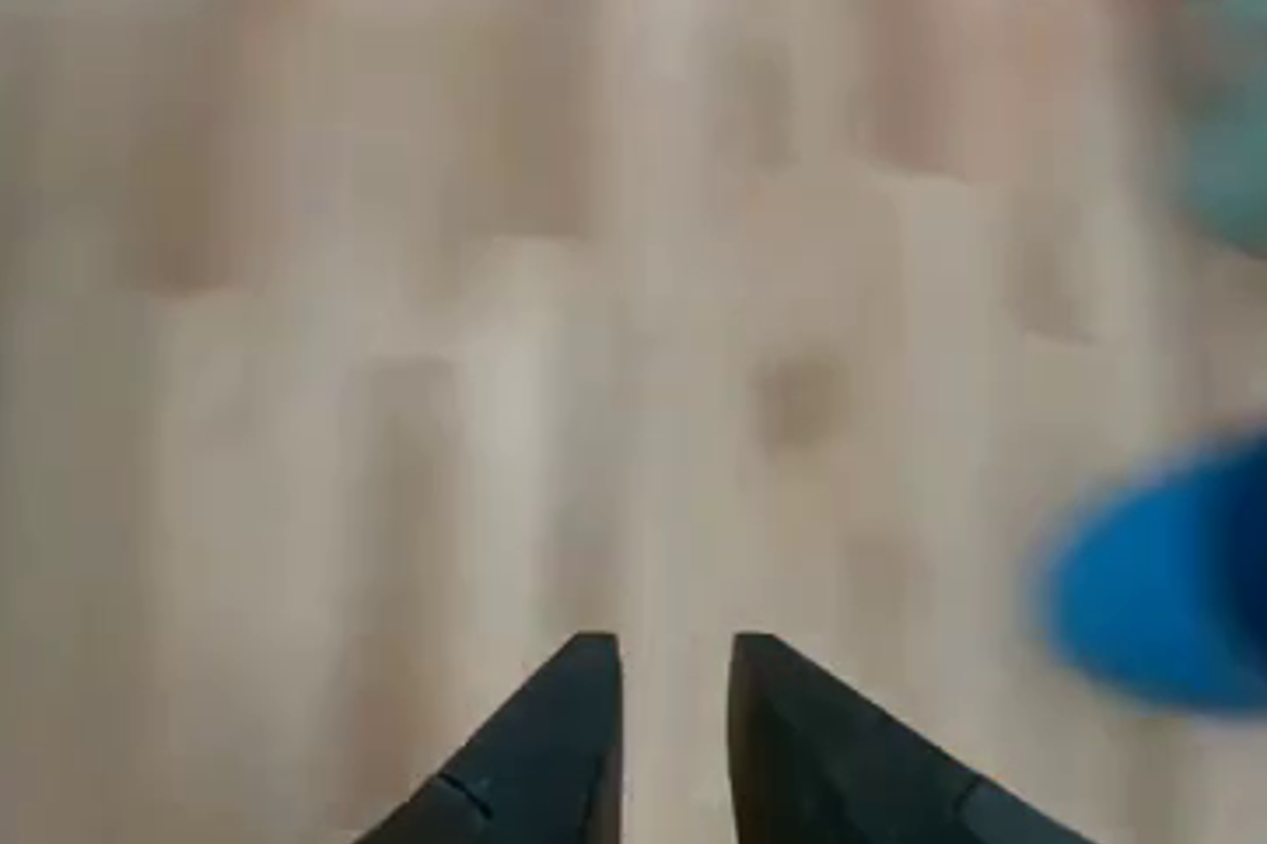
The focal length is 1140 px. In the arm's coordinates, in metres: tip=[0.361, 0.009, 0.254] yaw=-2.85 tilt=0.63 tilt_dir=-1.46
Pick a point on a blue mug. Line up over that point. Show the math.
Blue mug: pixel (1265, 586)
Spot straight below the gripper: (510, 767)
Gap right in the picture ≈ 0.255 m
Gap up in the picture ≈ 0.060 m
Picture right, in the arm's axes = (cos(yaw), sin(yaw)) = (cos(-2.85), sin(-2.85)) = (-0.958, -0.287)
Picture up, in the arm's axes = (-sin(yaw), cos(yaw)) = (0.287, -0.958)
Move = gap right × picture right + gap up × picture up = 0.255 × (-0.958, -0.287) + 0.060 × (0.287, -0.958) = (-0.227, -0.131) m
New position = tip + move = (0.361, 0.009) + (-0.227, -0.131) = (0.134, -0.122) m
Length of the move = √((-0.227)² + (-0.131)²) = 0.262 m
Lined up before moving (within 0.02 m)? 0.262 ≥ 0.02, so no
